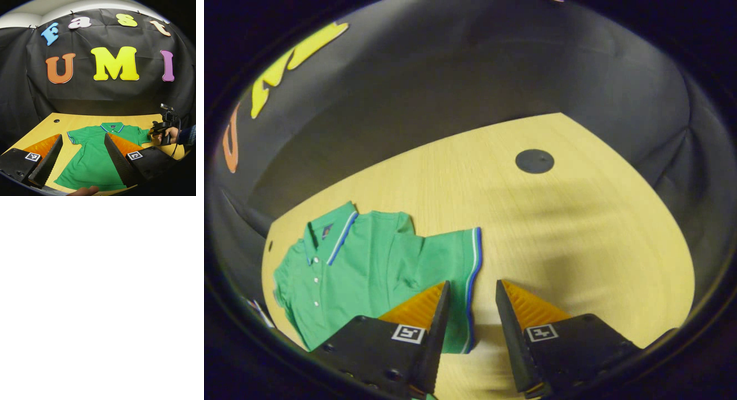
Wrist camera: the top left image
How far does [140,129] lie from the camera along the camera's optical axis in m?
0.50

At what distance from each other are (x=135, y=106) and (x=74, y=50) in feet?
2.31

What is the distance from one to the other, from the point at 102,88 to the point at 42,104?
25.44 inches

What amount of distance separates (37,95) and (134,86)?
90.6 cm

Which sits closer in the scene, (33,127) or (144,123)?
(144,123)

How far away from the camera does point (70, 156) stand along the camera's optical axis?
0.32 meters

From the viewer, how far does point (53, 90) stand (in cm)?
70.2

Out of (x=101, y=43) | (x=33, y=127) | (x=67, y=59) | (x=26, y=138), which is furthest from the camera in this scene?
(x=33, y=127)

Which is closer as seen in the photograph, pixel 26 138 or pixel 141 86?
pixel 26 138

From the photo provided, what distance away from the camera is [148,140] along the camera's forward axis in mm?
396

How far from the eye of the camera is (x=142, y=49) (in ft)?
1.68

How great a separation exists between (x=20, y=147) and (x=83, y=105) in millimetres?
607

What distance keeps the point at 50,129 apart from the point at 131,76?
733 mm

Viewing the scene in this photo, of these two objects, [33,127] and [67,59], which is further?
[33,127]

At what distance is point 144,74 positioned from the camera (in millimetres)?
567

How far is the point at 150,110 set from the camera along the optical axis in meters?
0.64

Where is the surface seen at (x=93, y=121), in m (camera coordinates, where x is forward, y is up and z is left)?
(0.656, -0.205, 0.029)

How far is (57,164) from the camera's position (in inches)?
9.82

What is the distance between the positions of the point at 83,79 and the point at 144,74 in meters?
0.46

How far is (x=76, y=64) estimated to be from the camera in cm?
62.4

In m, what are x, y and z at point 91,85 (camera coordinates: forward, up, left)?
(0.648, 0.108, 0.049)

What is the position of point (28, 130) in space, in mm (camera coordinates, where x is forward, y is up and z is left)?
(675, -419, 754)

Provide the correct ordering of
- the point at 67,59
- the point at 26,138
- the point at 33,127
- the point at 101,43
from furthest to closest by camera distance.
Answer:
the point at 33,127
the point at 67,59
the point at 101,43
the point at 26,138
